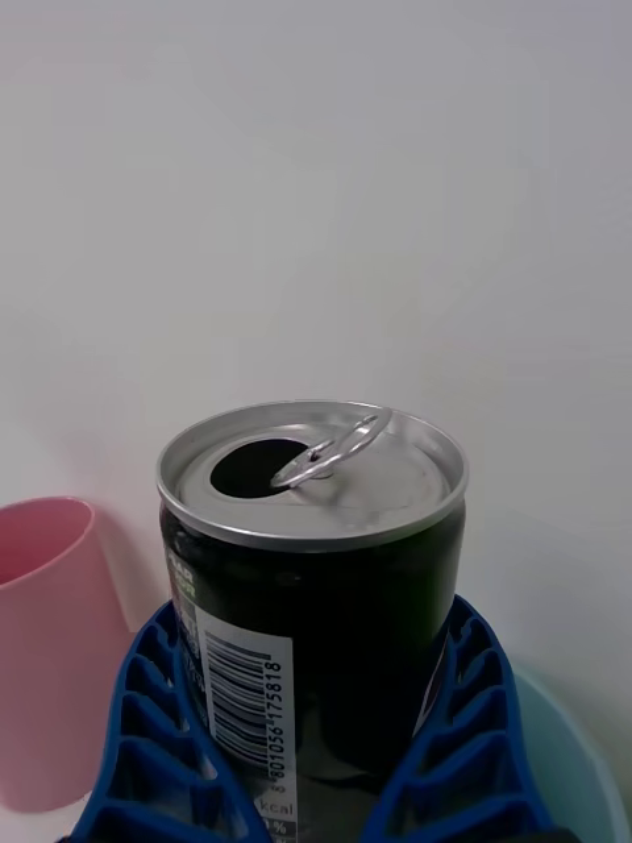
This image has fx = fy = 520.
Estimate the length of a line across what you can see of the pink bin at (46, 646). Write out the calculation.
Actual span ≈ 26.3 cm
Edges: (65, 498), (65, 804)
Apparent span = 804 - 498 = 306 px
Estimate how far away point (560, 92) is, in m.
0.158
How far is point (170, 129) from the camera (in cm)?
25.8
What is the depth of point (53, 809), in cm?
44.0
